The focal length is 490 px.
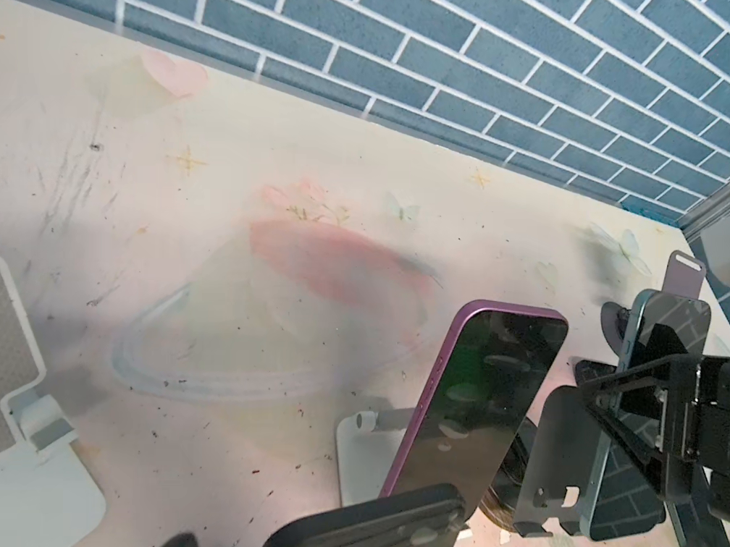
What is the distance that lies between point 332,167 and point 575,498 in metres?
0.33

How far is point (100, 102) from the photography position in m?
0.40

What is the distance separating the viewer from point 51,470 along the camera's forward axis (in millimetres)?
276

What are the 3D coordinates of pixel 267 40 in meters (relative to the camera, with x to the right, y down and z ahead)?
(-0.091, -0.215, 0.493)

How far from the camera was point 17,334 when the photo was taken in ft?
0.74

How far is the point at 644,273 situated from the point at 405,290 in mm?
407

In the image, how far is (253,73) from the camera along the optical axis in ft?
1.71

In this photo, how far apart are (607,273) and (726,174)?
31.6 cm

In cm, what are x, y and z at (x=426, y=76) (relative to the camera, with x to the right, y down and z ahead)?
(7.1, -20.5, 53.2)

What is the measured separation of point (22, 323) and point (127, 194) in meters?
0.17

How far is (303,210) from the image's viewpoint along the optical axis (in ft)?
1.42

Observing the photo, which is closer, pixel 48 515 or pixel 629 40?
pixel 48 515

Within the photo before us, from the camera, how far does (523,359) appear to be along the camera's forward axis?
0.799ft

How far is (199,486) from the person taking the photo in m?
0.30

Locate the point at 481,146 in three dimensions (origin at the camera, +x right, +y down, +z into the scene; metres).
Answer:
(0.157, -0.156, 0.621)

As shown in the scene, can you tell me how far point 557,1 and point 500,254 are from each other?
0.822 feet

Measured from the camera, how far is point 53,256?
0.34m

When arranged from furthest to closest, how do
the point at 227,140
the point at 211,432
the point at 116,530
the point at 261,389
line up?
the point at 227,140 > the point at 261,389 > the point at 211,432 > the point at 116,530

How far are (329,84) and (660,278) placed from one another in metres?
0.52

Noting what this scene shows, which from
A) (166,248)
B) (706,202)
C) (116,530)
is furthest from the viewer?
(706,202)

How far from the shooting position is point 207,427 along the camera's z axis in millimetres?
318

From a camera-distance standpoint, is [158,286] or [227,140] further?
[227,140]

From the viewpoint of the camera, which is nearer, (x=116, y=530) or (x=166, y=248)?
(x=116, y=530)
